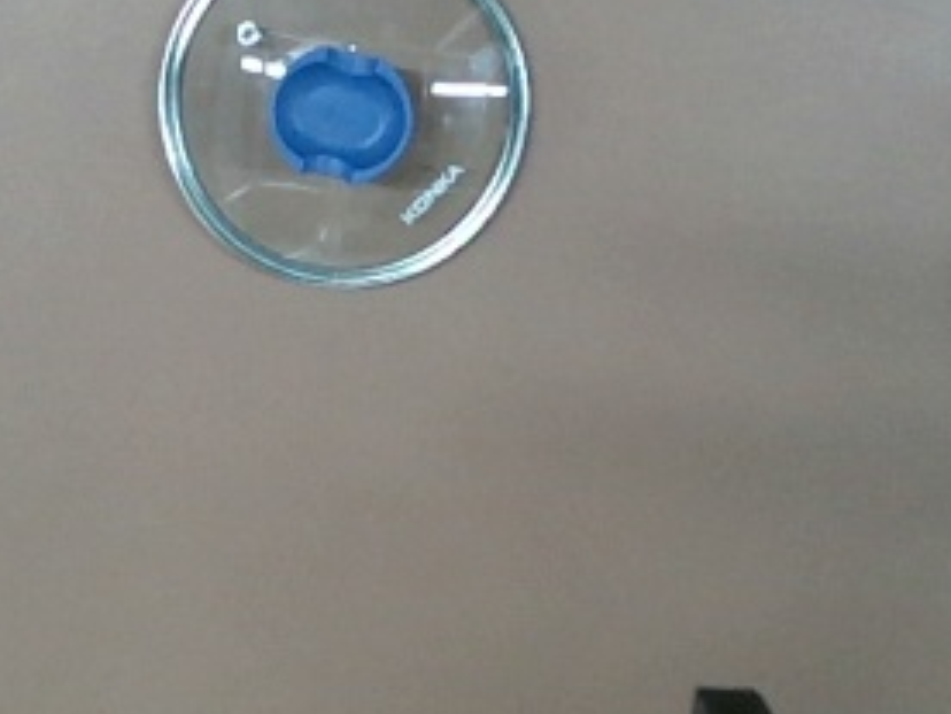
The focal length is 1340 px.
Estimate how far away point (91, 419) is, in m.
0.66
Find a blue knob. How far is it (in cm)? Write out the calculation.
Location: (346, 122)
Edges: (273, 97), (410, 131)
Size in the image = √((410 − 273)² + (131 − 97)²) = 141 px
Real size ≈ 6.0 cm
Distance from the camera = focal length × real size ÷ size in the image = 1340 × 6.0 ÷ 141 = 57.0 cm
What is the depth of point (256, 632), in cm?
67.6
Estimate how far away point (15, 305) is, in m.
0.65
